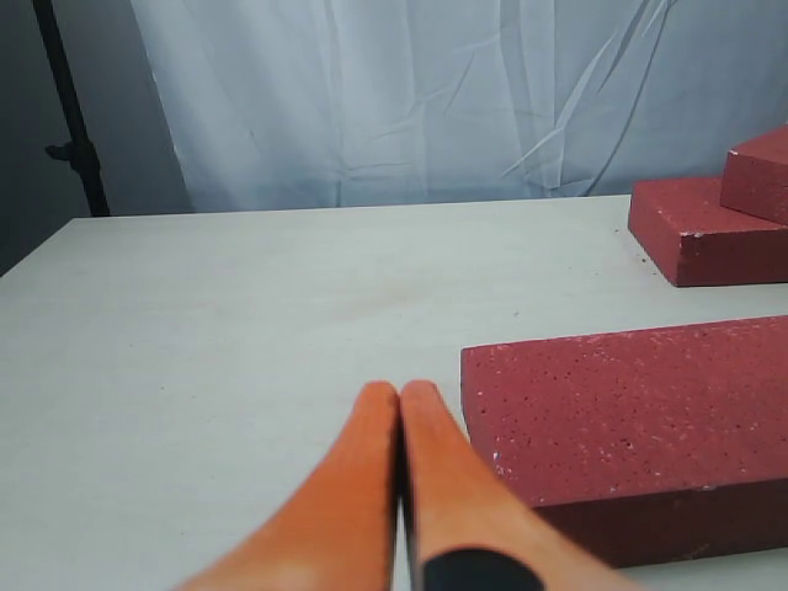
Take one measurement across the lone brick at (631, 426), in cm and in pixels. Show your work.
Physical size ~ 12.7 cm
Edges: (622, 332), (645, 564)
Size in pixels = sqrt((645 - 622)**2 + (564 - 332)**2) = 233 px
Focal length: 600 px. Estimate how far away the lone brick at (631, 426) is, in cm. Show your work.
Depth = focal length * physical size / size in pixels = 600 * 12.7 / 233 = 32.7 cm
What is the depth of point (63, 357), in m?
0.478
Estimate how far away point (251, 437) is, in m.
0.391
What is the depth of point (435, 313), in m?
0.507
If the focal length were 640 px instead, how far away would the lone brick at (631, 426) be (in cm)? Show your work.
Depth = focal length * physical size / size in pixels = 640 * 12.7 / 233 = 34.9 cm
